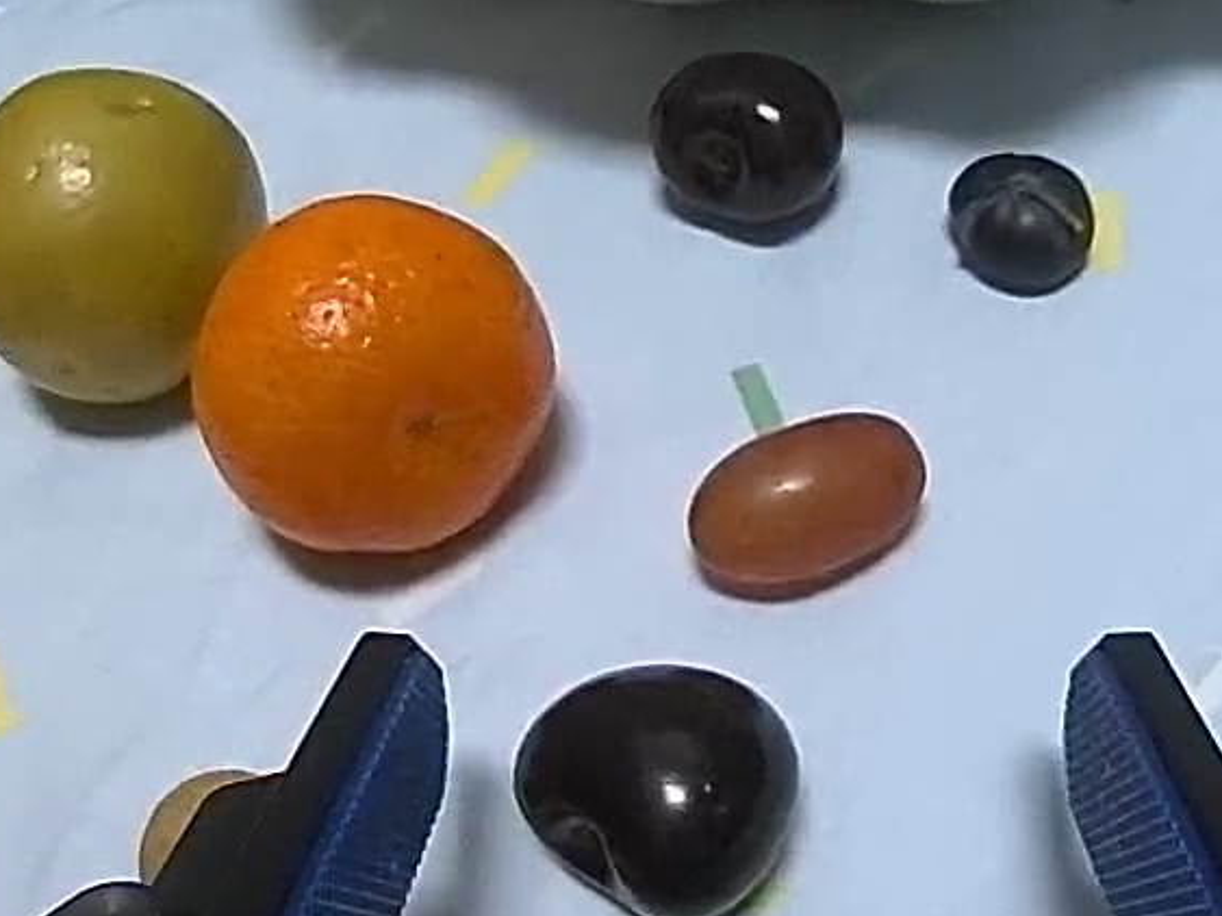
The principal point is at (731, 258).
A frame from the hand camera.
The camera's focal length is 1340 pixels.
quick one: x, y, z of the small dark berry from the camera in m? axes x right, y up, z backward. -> [0.036, 0.010, -0.182]
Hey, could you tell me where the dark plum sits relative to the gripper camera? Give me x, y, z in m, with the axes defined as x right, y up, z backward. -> [-0.009, -0.047, -0.121]
